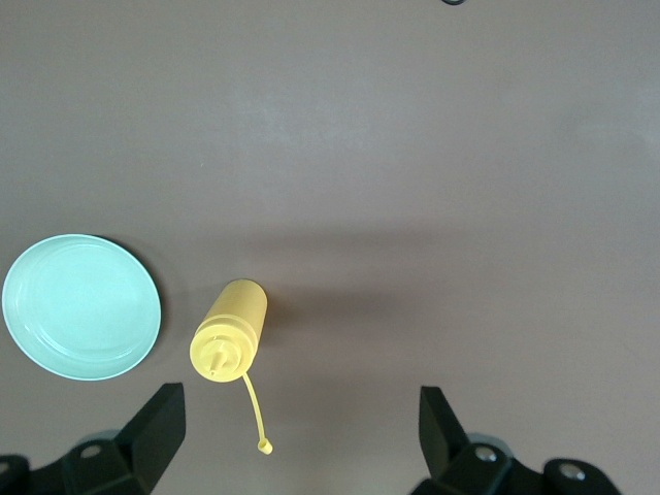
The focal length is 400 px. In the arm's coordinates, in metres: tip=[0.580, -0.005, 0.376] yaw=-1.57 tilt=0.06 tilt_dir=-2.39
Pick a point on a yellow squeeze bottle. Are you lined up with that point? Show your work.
Yellow squeeze bottle: at (225, 340)
Where the gripper would land: (310, 250)
Error right in the picture ≈ -0.082 m
Error up in the picture ≈ -0.060 m
Picture right, in the arm's axes = (cos(yaw), sin(yaw)) = (cos(-1.57), sin(-1.57)) = (0.001, -1.000)
Picture up, in the arm's axes = (-sin(yaw), cos(yaw)) = (1.000, 0.001)
Move = error right × picture right + error up × picture up = -0.082 × (0.001, -1.000) + (-0.060) × (1.000, 0.001) = (-0.060, 0.082) m
New position = tip + move = (0.580, -0.005) + (-0.060, 0.082) = (0.520, 0.077) m
Distance to move = √((-0.060)² + 0.082²) = 0.102 m
Lined up (within 0.02 m)? 0.102 ≥ 0.02, so no
